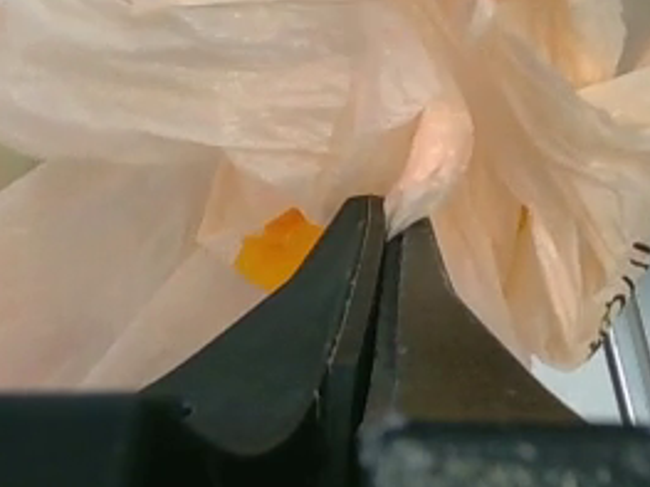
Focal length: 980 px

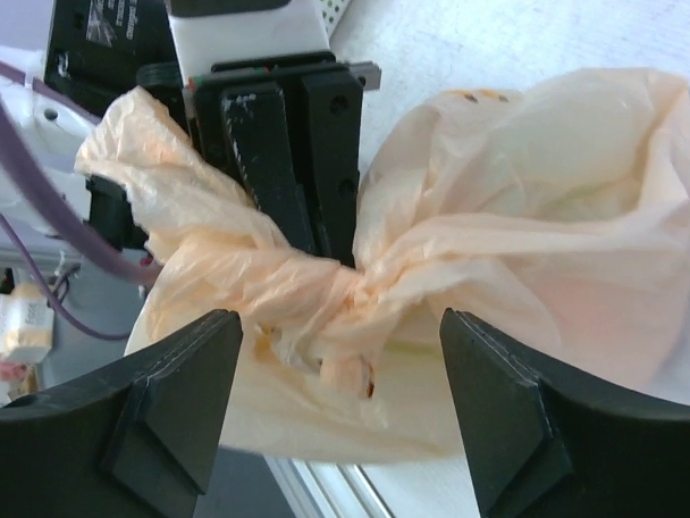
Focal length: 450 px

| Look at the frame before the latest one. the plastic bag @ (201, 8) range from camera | 12.7 centimetres |
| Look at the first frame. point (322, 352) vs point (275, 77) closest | point (322, 352) |
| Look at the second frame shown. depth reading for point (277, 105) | 15.6 centimetres |
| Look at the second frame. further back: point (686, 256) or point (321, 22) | point (686, 256) |
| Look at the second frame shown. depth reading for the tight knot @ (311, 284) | 16.1 centimetres |
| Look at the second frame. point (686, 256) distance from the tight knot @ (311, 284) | 19.8 centimetres |
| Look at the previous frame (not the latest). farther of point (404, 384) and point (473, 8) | point (473, 8) |
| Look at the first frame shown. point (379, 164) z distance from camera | 13.4 centimetres |
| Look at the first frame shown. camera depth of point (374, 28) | 12.8 centimetres |
